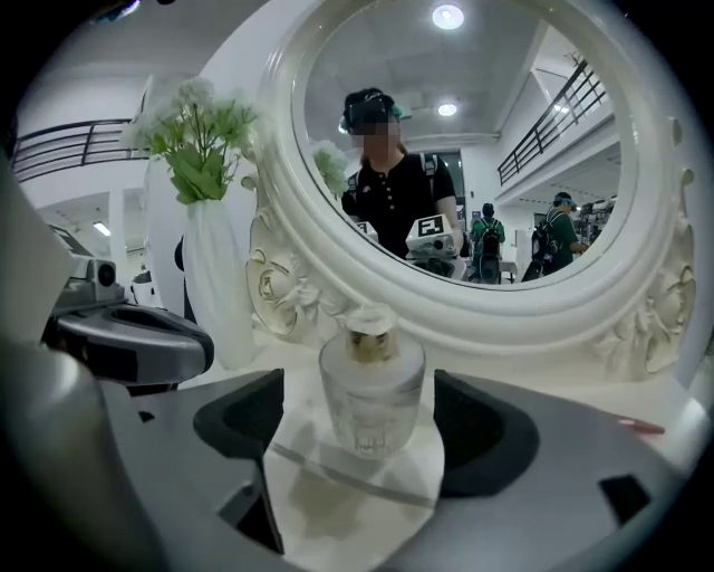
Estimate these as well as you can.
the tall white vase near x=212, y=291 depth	156 millimetres
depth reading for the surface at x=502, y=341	106 millimetres
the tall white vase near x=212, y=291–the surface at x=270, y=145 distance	189 millimetres
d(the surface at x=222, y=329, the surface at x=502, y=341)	286 millimetres
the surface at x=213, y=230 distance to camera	148 millimetres
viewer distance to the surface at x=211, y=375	166 millimetres
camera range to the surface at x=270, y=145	159 millimetres
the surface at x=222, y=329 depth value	171 millimetres
